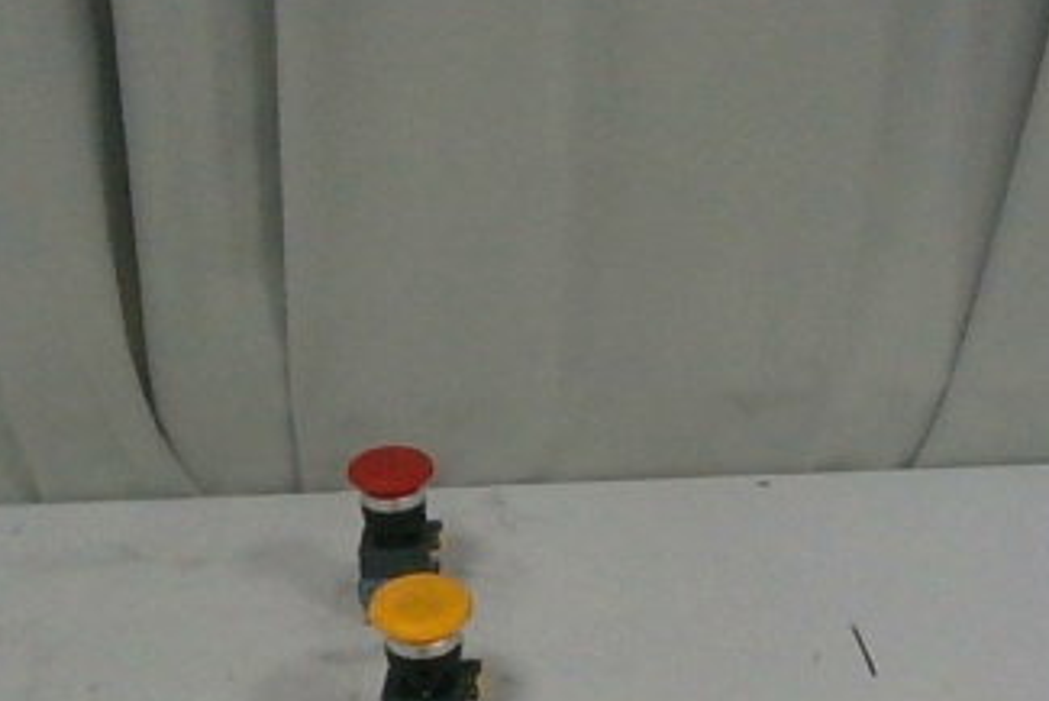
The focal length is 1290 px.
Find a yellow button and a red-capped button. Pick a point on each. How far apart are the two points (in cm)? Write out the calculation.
Yellow button: at (421, 608), depth ≈ 46.9 cm
Red-capped button: at (385, 470), depth ≈ 56.3 cm
Difference in the image plane ≈ 6.0 cm
Depth difference = 56.3 - 46.9 = 9.4 cm
Total distance = sqrt(difference in the image plane^2 + depth difference^2) = sqrt(6.0^2 + 9.4^2) = 11.2 cm
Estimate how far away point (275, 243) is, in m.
0.602
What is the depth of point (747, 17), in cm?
54.7
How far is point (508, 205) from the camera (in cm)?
59.5
